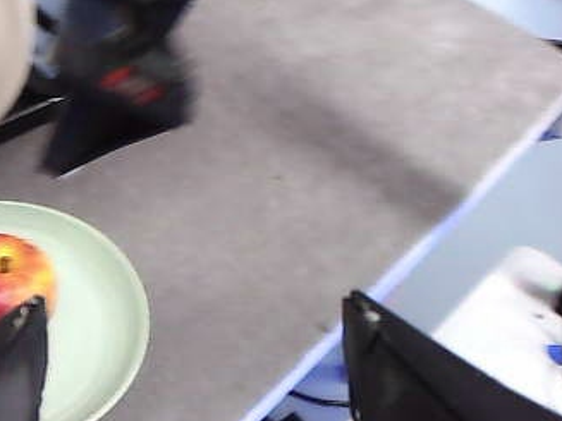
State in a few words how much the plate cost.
Can't tell from the photo.
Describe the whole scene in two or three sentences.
A grey tabletop fills most of the view, with a pale green plate holding a red and yellow fruit, likely an apple, at the left. Dark gripper fingers reach in from the bottom edge, and a blurry black object with red marks is at the upper left. Beyond the table's light edge on the right are a blue-grey surface and a white object.
Guess how far the plate at (90, 325) is from the lens. Measure in m. Just the number.
0.542
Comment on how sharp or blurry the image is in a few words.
Blurry, especially at the upper left.
